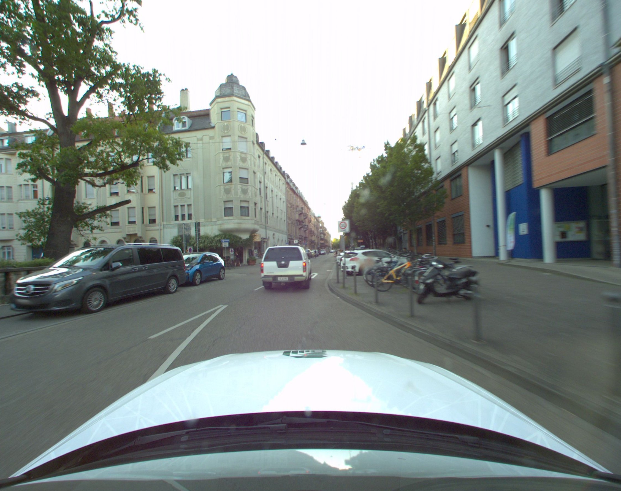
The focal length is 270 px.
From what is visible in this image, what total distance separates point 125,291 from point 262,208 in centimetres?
2945

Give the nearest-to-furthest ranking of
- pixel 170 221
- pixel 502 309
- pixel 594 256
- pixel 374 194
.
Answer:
1. pixel 502 309
2. pixel 594 256
3. pixel 374 194
4. pixel 170 221

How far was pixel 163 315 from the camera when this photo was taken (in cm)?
649

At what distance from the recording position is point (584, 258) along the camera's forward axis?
46.0ft

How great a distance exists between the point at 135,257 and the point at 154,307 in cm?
201

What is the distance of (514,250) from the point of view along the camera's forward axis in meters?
16.5

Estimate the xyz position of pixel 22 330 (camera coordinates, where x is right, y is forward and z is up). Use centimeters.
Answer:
(-599, 528, -173)

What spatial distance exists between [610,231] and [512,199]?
7003mm

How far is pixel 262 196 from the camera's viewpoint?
3648 centimetres

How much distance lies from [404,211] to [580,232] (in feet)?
37.8

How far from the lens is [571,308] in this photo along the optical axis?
5298 mm

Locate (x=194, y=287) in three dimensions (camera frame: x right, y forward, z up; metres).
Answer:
(-5.24, 11.76, -1.85)

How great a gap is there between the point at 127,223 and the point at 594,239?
1557 inches

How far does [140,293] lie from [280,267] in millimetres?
4688

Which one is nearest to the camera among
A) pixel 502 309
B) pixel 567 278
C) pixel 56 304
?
pixel 502 309

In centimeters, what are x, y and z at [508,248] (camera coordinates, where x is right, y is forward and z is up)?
(1055, 1476, -17)

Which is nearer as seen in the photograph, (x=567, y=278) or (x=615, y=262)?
(x=567, y=278)

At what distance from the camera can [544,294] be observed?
22.2 ft

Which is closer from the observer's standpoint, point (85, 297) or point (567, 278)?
point (85, 297)

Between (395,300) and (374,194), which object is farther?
(374,194)

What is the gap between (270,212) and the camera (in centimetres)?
4074

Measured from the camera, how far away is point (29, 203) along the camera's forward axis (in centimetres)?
3230

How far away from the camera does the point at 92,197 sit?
1252 inches
